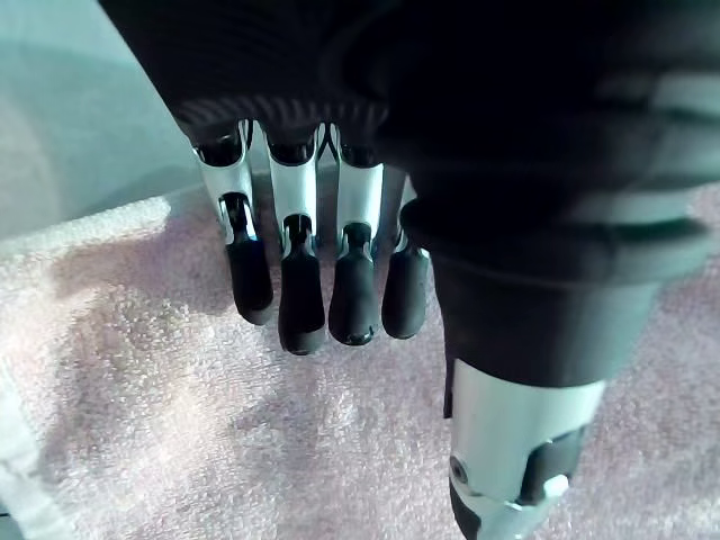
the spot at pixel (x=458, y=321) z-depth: 6.7 centimeters
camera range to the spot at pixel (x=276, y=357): 13.0 centimeters
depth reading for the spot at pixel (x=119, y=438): 12.3 centimeters
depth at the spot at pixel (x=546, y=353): 5.8 centimeters
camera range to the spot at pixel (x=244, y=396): 13.0 centimeters
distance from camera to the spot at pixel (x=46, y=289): 12.3 centimeters
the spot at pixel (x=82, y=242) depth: 12.5 centimeters
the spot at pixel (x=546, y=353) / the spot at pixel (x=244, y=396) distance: 11.0 centimeters
